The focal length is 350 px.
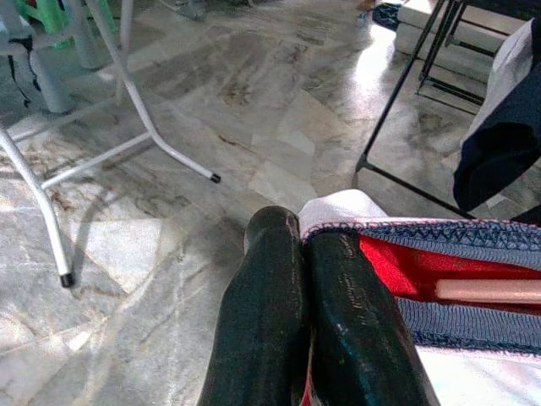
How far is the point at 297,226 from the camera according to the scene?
3.46 inches

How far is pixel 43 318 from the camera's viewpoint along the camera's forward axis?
73.8 cm

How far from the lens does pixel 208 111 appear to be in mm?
1283

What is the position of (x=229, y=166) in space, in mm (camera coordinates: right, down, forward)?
(-145, -119, 1111)

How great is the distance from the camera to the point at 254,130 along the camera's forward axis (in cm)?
125.0

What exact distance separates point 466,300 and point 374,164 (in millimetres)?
1194

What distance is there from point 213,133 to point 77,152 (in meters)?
0.431

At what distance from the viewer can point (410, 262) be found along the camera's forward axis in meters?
0.095

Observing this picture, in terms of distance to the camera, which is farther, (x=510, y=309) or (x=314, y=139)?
(x=314, y=139)

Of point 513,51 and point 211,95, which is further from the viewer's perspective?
point 211,95

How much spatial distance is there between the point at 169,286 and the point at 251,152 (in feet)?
1.758

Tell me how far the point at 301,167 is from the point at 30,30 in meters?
0.899

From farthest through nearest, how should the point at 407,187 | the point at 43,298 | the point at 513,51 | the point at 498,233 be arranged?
1. the point at 407,187
2. the point at 43,298
3. the point at 513,51
4. the point at 498,233

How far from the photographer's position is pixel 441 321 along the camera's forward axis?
0.096 meters

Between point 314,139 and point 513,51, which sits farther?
point 314,139

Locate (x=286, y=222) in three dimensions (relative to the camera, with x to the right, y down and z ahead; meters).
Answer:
(0.003, 0.005, 0.083)

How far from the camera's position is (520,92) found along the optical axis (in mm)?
438

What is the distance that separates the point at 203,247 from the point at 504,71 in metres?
0.729

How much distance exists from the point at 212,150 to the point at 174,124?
0.609ft

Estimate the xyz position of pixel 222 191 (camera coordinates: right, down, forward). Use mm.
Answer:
(-155, -35, 1035)

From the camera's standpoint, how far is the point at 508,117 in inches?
17.40

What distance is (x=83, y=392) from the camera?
26.24 inches

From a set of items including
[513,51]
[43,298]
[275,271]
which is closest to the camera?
[275,271]
